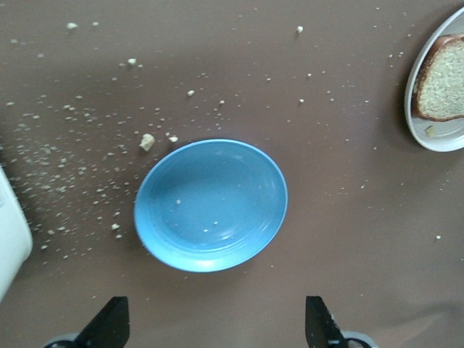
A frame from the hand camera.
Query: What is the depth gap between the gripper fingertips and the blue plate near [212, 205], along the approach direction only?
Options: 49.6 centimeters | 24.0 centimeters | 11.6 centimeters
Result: 24.0 centimeters
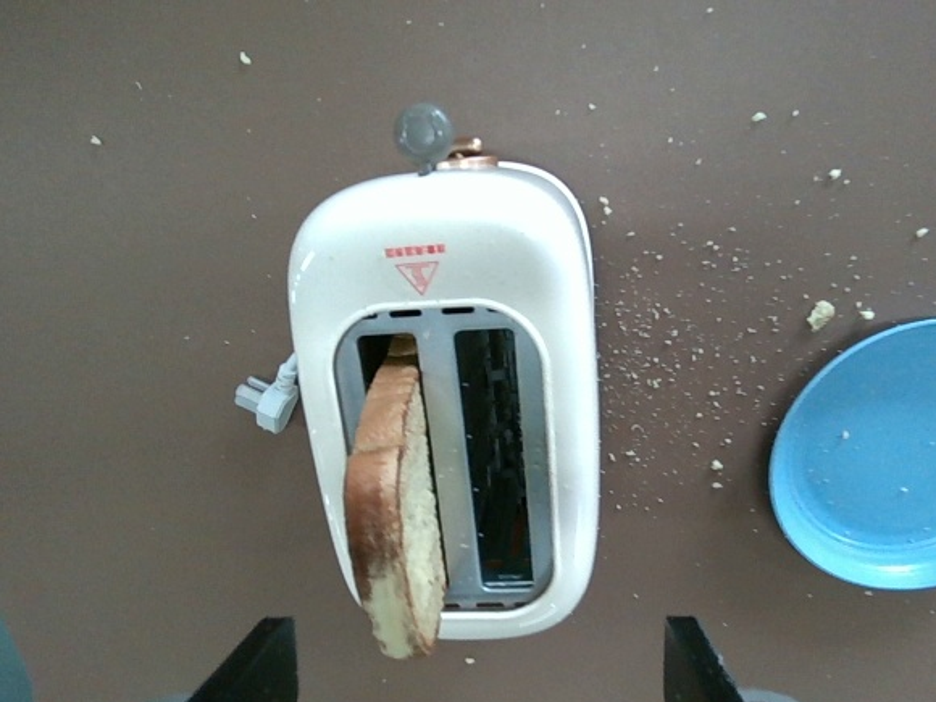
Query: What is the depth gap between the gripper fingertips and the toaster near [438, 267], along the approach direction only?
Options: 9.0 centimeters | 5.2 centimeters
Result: 9.0 centimeters
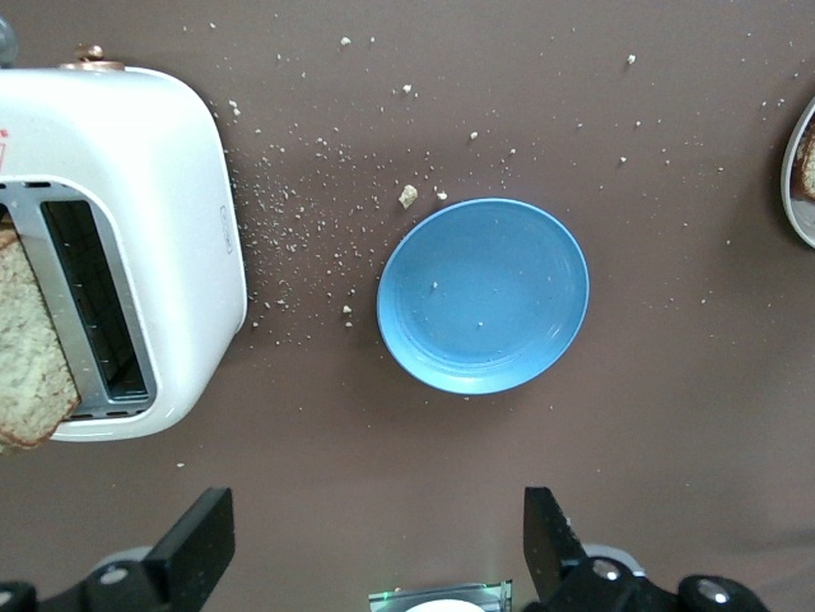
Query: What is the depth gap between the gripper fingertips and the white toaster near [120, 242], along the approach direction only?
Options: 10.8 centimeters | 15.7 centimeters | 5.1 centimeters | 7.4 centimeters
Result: 10.8 centimeters
